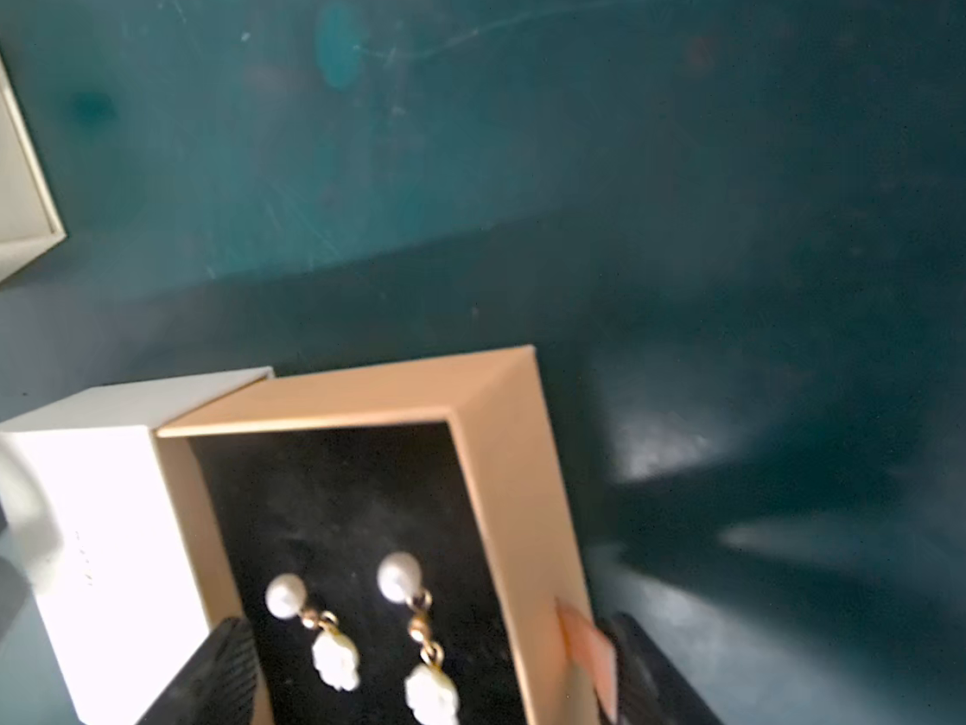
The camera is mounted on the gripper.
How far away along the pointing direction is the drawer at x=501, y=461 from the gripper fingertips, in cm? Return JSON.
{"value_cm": 1.2}
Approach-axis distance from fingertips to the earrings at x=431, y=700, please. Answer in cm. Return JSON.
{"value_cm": 0.9}
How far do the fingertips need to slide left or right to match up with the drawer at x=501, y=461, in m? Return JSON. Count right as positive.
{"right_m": 0.015}
